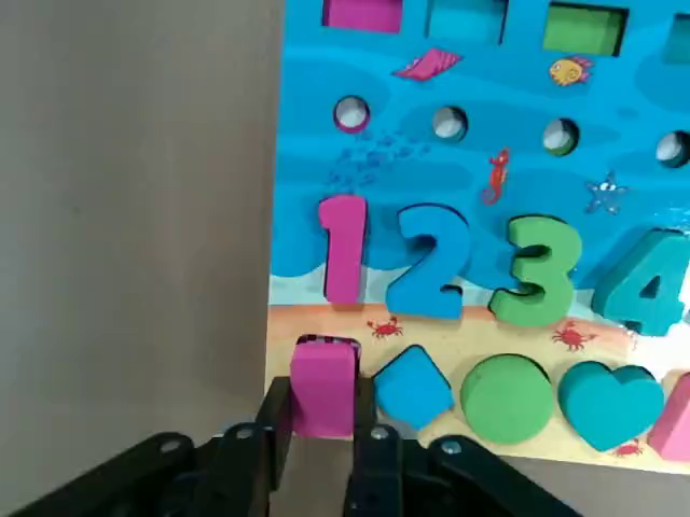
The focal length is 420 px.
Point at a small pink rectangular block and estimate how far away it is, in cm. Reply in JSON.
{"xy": [321, 375], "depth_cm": 14.2}
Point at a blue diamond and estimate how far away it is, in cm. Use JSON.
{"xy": [409, 389], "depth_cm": 15.0}
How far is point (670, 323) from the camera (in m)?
0.14
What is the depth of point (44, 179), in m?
0.15
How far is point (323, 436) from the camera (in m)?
0.15
